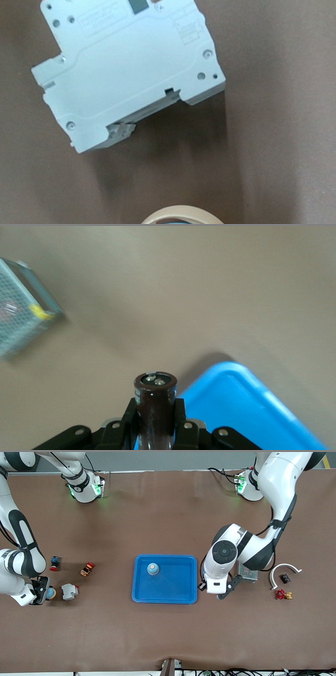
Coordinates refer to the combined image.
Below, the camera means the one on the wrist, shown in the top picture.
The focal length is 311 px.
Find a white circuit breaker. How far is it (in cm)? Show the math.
Position in the image: (126, 57)
Edges: (36, 82), (200, 12)
Span in pixels = sqrt((200 - 36)**2 + (82 - 12)**2) = 178 px
Actual span ~ 7.7 cm
Distance from the camera = focal length * actual span / span in pixels = 311 * 7.7 / 178 = 13.5 cm
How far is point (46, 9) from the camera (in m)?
0.131
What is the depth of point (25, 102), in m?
0.171
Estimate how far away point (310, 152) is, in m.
0.163
